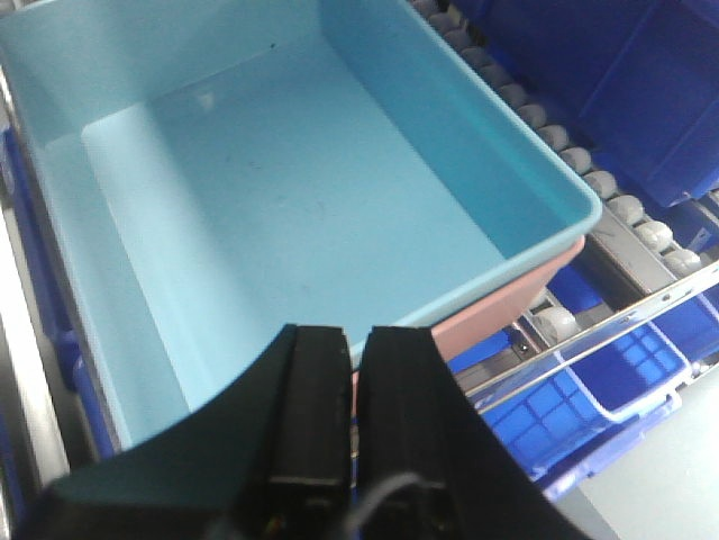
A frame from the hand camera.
Which is nearest the camera out of the spot at pixel (108, 61) and the spot at pixel (391, 492)?
Answer:
spot at pixel (391, 492)
Is the spot at pixel (235, 291) farther from the camera than the spot at pixel (657, 258)? Return a boolean.
Answer:
False
Find the distance between the spot at pixel (117, 403) and the camera. (Unit: cm) Leave out the unit.
Answer:
25.4
Any idea how far the spot at pixel (235, 291) is from the spot at pixel (657, 258), in cm? Leave out the unit.
Answer:
33.6
